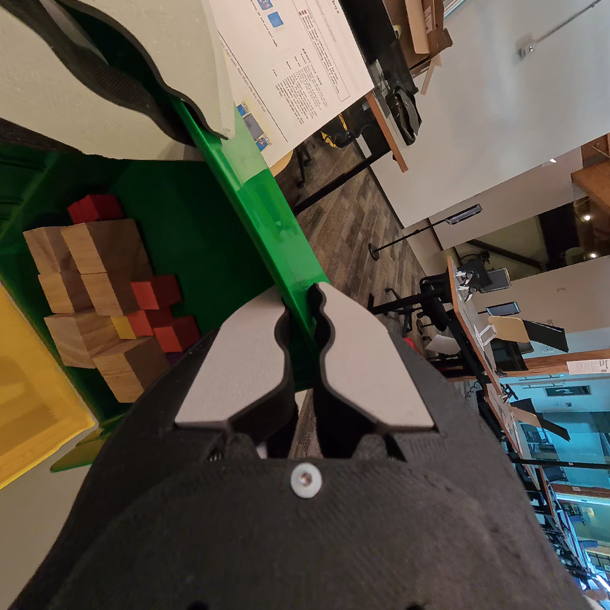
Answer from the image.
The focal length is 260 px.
- the spot at pixel 575,554 depth value (m): 4.5
- measured depth of the spot at pixel 429,145 (m): 3.8
- the spot at pixel 502,71 depth (m): 3.1
- the spot at pixel 483,82 depth value (m): 3.2
- the spot at pixel 386,117 z-depth (m): 1.3
- straight-line distance the spot at pixel 429,145 to the spot at pixel 502,71 (m): 1.0
- farther one between the spot at pixel 120,492 and the spot at pixel 409,389: spot at pixel 409,389
